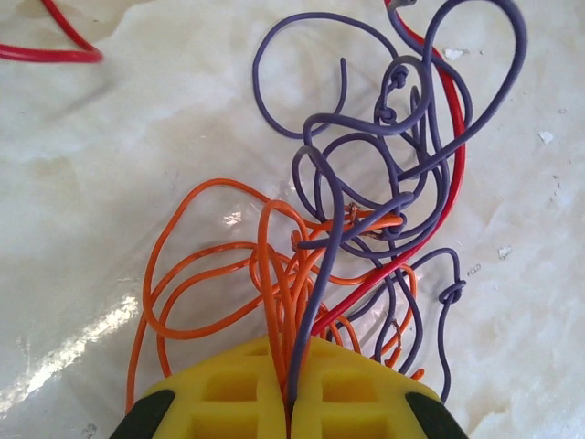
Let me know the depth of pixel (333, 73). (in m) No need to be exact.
0.13
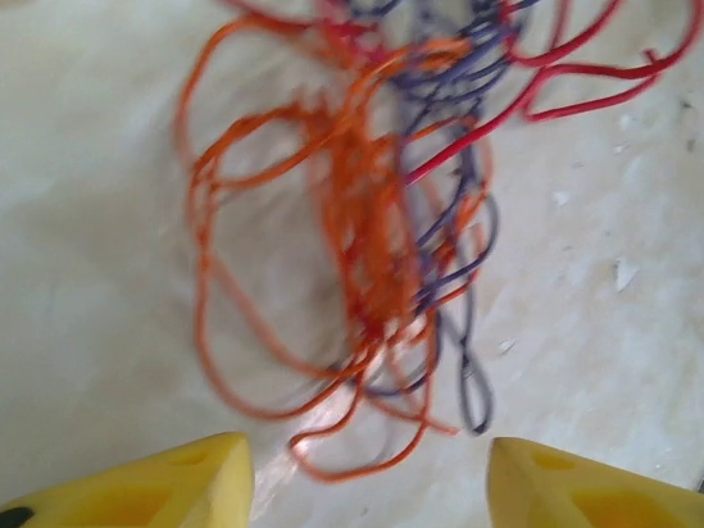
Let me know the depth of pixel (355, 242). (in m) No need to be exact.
0.13
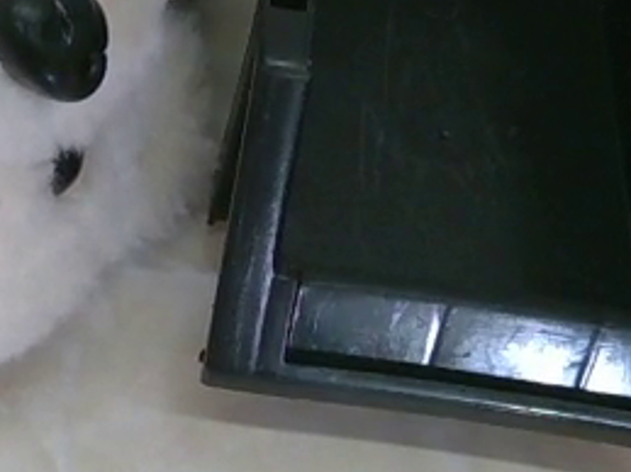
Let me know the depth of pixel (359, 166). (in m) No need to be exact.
0.26
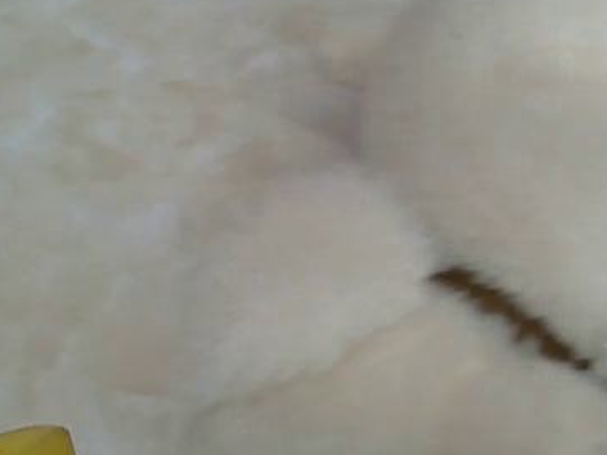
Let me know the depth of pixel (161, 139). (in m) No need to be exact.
0.28
